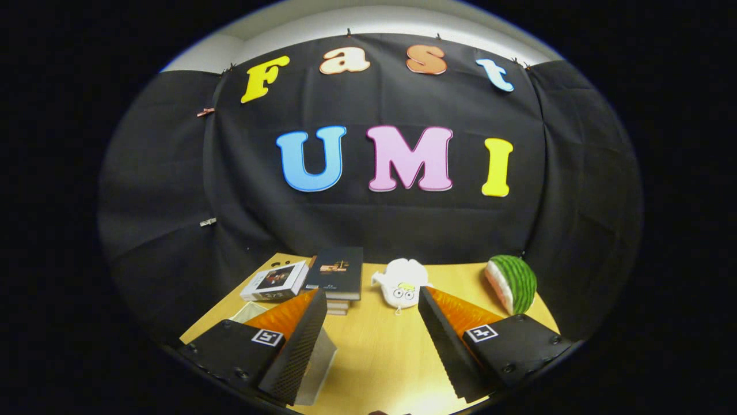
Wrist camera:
Q: What depth does the camera see the spot at pixel (355, 135) at?
(1) 120.2 centimetres
(2) 199.3 centimetres
(3) 43.8 centimetres
(4) 72.6 centimetres
A: (4)
Q: Do you think the spot at pixel (369, 281) or the spot at pixel (307, 280) is closer to the camera?
(1) the spot at pixel (369, 281)
(2) the spot at pixel (307, 280)
A: (2)
Q: Can you tell how far the spot at pixel (350, 118) is from the camera?
(1) 133.4 centimetres
(2) 69.8 centimetres
A: (2)
Q: How far is the spot at pixel (482, 277) from where the picture was taken?
(1) 62.3 centimetres
(2) 92.4 centimetres
A: (1)
Q: In this picture, how far from the camera is the spot at pixel (315, 199)?
(1) 167.1 centimetres
(2) 83.1 centimetres
A: (2)
Q: Estimate the distance that separates the spot at pixel (431, 100) and the spot at pixel (482, 277).
(1) 87.0 centimetres
(2) 145.0 centimetres
A: (1)
